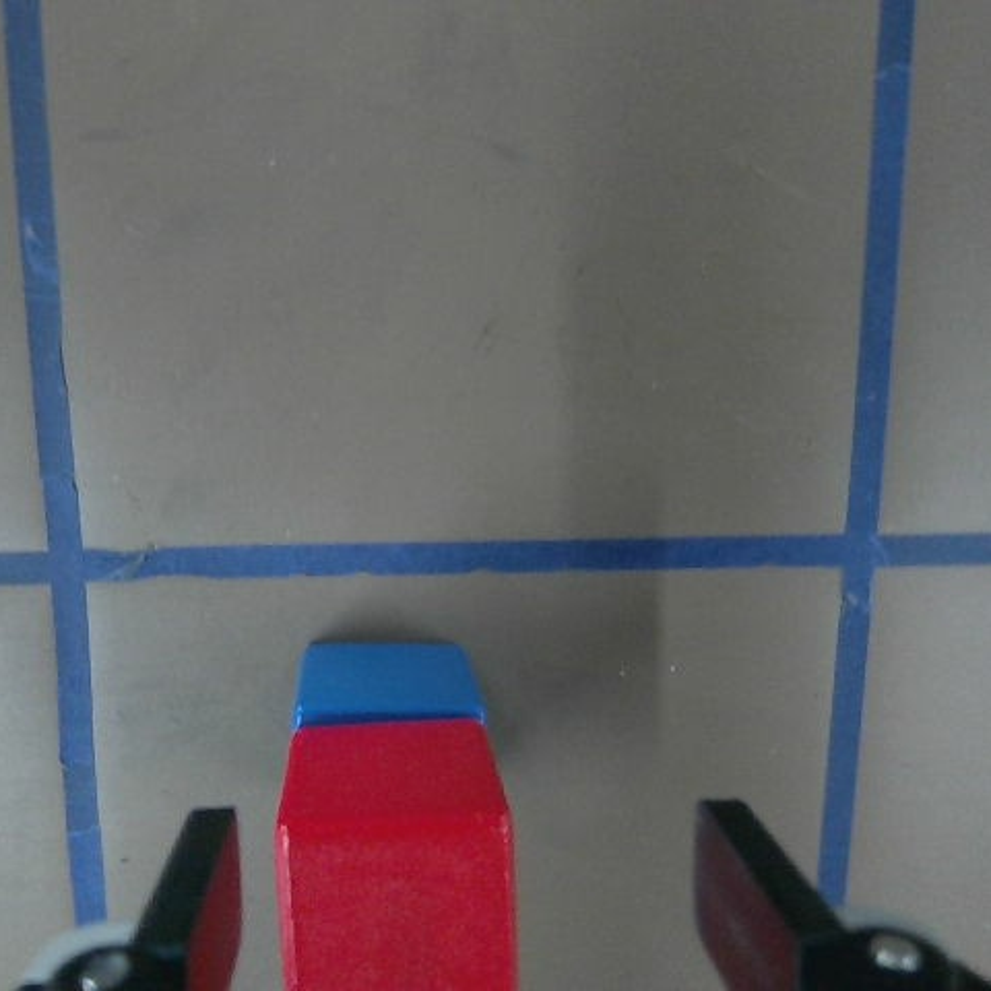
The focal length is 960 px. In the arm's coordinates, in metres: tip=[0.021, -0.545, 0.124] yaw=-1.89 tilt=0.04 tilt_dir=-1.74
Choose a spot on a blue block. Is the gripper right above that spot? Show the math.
Blue block: at (354, 682)
Going straight down, the gripper lands at: (425, 675)
Error right in the image: about -0.019 m
Error up in the image: about -0.002 m
Image right, in the arm's axes = (cos(yaw), sin(yaw)) = (cos(-1.89), sin(-1.89)) = (-0.314, -0.949)
Image up, in the arm's axes = (-sin(yaw), cos(yaw)) = (0.949, -0.314)
Move = error right * image right + error up * image up = -0.019 * (-0.314, -0.949) + (-0.002) * (0.949, -0.314) = (0.004, 0.019) m
Goal = tip + move = (0.021, -0.545) + (0.004, 0.019) = (0.025, -0.526) m
Distance to move = sqrt(0.004^2 + 0.019^2) = 0.019 m
Lined up (within 0.02 m)? 0.019 < 0.02, so yes
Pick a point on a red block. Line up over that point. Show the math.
Red block: at (395, 820)
Going straight down, the gripper lands at: (425, 675)
Error right in the image: about -0.010 m
Error up in the image: about -0.013 m
Image right, in the arm's axes = (cos(yaw), sin(yaw)) = (cos(-1.89), sin(-1.89)) = (-0.314, -0.949)
Image up, in the arm's axes = (-sin(yaw), cos(yaw)) = (0.949, -0.314)
Move = error right * image right + error up * image up = -0.010 * (-0.314, -0.949) + (-0.013) * (0.949, -0.314) = (-0.009, 0.014) m
Goal = tip + move = (0.021, -0.545) + (-0.009, 0.014) = (0.012, -0.531) m
Distance to move = sqrt((-0.009)^2 + 0.014^2) = 0.017 m
Lined up before the move (within 0.02 m)? 0.017 < 0.02, so yes
